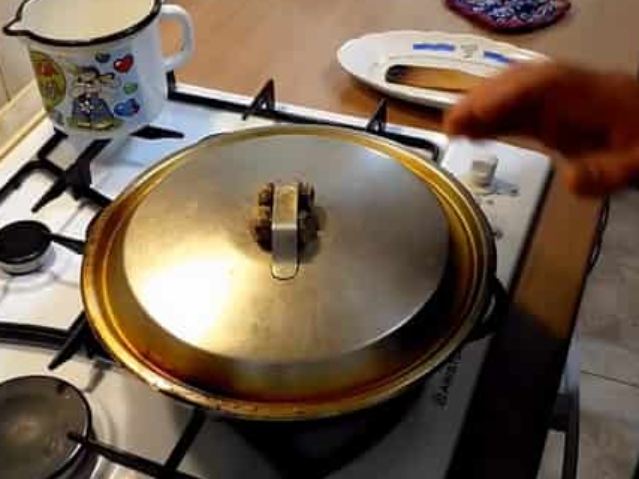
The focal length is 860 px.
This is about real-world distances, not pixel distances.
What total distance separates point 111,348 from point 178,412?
0.30 feet

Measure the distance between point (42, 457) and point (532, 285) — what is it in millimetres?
376

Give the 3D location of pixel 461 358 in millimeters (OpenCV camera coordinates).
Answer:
(98, 82, 601)

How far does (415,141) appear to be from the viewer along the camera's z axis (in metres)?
0.76

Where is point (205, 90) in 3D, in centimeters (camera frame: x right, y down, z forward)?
(-11, -15, 85)

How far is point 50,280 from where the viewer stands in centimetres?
66

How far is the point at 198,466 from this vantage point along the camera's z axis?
0.54m

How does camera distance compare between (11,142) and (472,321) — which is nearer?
(472,321)

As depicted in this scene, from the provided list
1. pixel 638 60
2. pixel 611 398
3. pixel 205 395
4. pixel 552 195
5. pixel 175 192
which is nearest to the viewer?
pixel 205 395

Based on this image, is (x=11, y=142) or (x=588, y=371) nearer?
(x=11, y=142)

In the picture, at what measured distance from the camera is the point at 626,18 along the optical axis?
93 cm

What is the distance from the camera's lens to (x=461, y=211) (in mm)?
594

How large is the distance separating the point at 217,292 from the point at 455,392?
0.59 ft

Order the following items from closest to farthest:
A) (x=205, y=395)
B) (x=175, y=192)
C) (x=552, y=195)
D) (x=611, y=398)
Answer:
(x=205, y=395)
(x=175, y=192)
(x=552, y=195)
(x=611, y=398)

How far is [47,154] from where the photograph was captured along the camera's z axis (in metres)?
0.77

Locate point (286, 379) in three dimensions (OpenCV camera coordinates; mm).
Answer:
(-18, 78, 477)

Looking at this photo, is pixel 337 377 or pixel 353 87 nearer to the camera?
pixel 337 377

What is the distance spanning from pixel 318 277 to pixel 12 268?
28 cm

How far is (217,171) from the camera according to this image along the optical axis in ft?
1.92

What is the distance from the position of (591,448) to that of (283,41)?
933 mm

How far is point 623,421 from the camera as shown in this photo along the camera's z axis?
4.95ft

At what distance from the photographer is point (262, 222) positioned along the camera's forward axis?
525 millimetres
